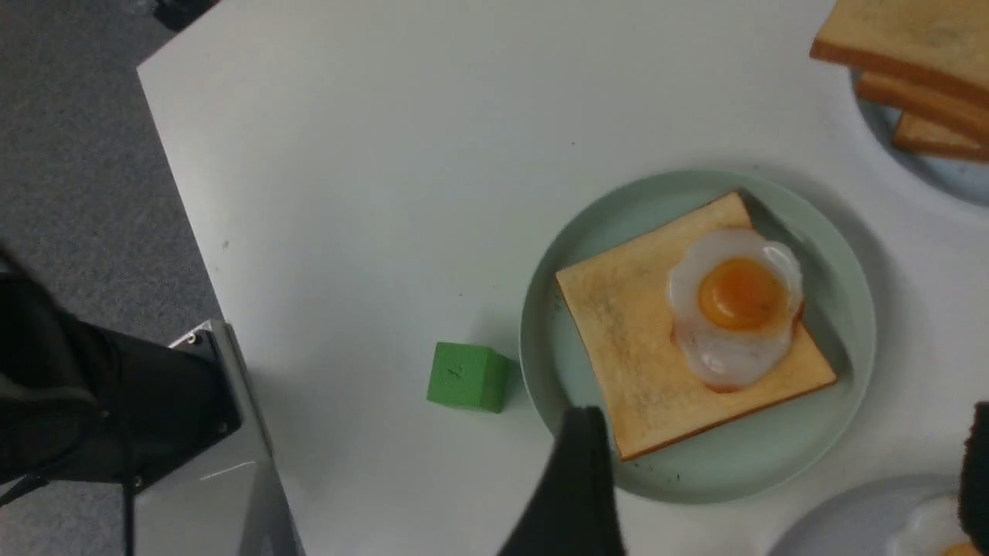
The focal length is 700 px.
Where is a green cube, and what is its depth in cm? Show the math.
Pixel: (468, 375)
Opposite edges: (431, 371), (506, 382)
Span in pixels = √((506 - 431)² + (382 - 371)²) = 76 px
Physical span ≈ 4.5 cm
Distance from the camera = focal length × physical span / span in pixels = 700 × 4.5 / 76 = 41.4 cm
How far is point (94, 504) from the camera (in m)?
1.64
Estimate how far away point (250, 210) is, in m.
0.54
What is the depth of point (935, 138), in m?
0.36
